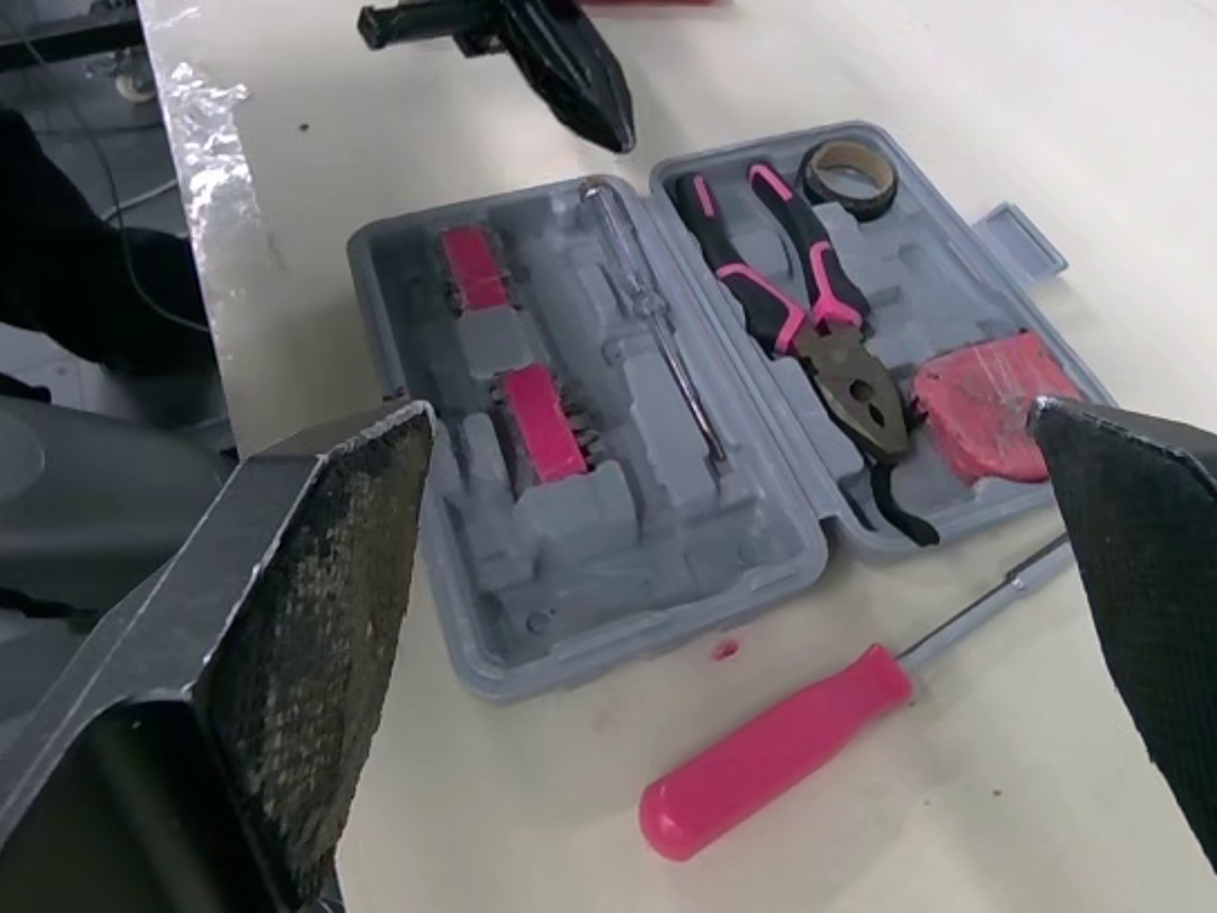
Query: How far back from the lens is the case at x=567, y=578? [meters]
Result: About 0.274 metres.
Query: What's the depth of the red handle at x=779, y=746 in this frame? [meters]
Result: About 0.245 metres.
